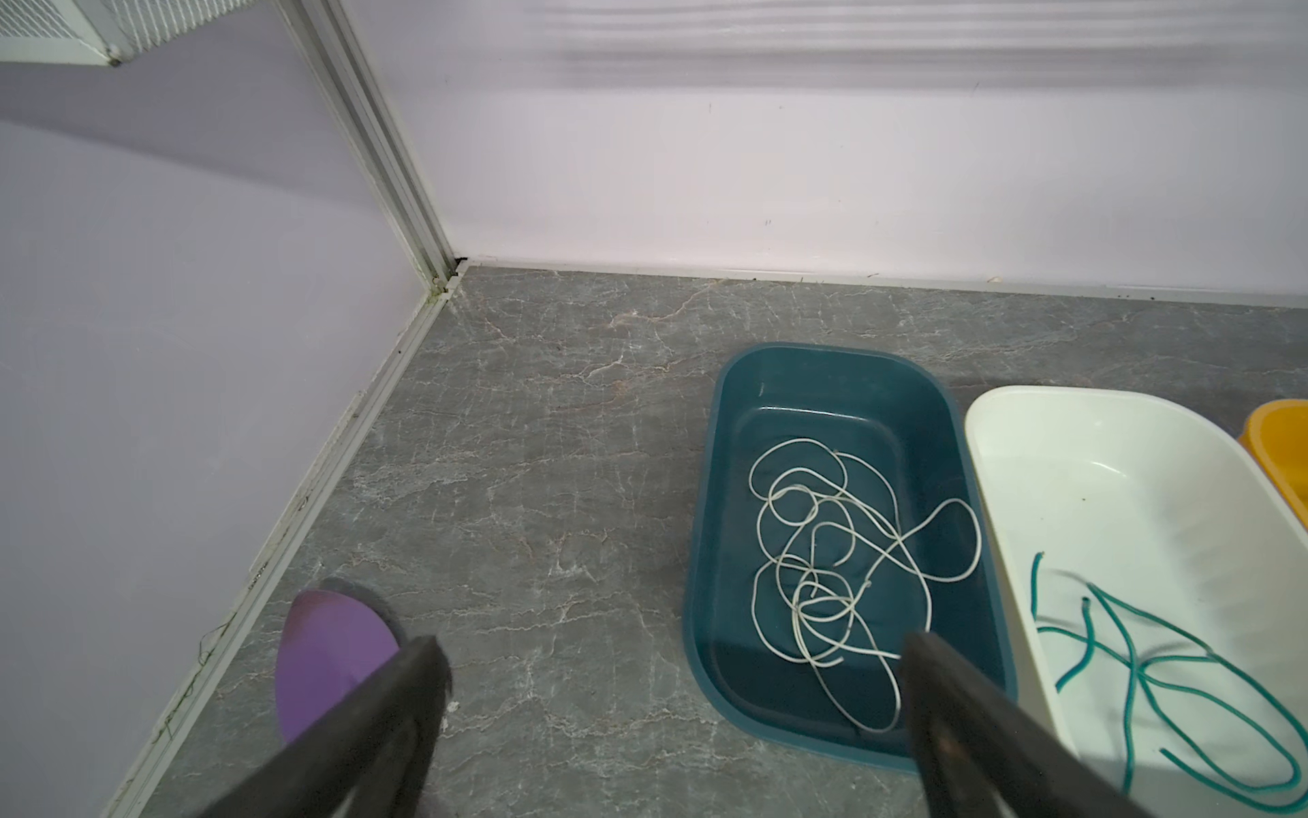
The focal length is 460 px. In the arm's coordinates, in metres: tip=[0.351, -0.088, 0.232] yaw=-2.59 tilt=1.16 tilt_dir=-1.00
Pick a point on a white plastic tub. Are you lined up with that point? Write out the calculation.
White plastic tub: at (1119, 487)
Going straight down, the gripper lands at: (674, 763)
Offset right in the picture ≈ 0.332 m
Offset up in the picture ≈ 0.147 m
Picture right, in the arm's axes = (cos(yaw), sin(yaw)) = (cos(-2.59), sin(-2.59)) = (-0.852, -0.524)
Picture up, in the arm's axes = (-sin(yaw), cos(yaw)) = (0.524, -0.852)
Move = offset right · picture right + offset up · picture up = 0.332 · (-0.852, -0.524) + 0.147 · (0.524, -0.852) = (-0.206, -0.299) m
Goal = tip + move = (0.351, -0.088) + (-0.206, -0.299) = (0.145, -0.387) m
Length of the move = √((-0.206)² + (-0.299)²) = 0.363 m
Lined up (within 0.02 m)? 0.363 ≥ 0.02, so no
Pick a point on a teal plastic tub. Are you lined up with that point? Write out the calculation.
Teal plastic tub: at (855, 399)
Going straight down, the gripper lands at: (674, 763)
Offset right in the picture ≈ 0.154 m
Offset up in the picture ≈ 0.218 m
Picture right, in the arm's axes = (cos(yaw), sin(yaw)) = (cos(-2.59), sin(-2.59)) = (-0.852, -0.524)
Picture up, in the arm's axes = (-sin(yaw), cos(yaw)) = (0.524, -0.852)
Move = offset right · picture right + offset up · picture up = 0.154 · (-0.852, -0.524) + 0.218 · (0.524, -0.852) = (-0.017, -0.266) m
Goal = tip + move = (0.351, -0.088) + (-0.017, -0.266) = (0.334, -0.354) m
Length of the move = √((-0.017)² + (-0.266)²) = 0.267 m
Lined up (within 0.02 m)? 0.267 ≥ 0.02, so no
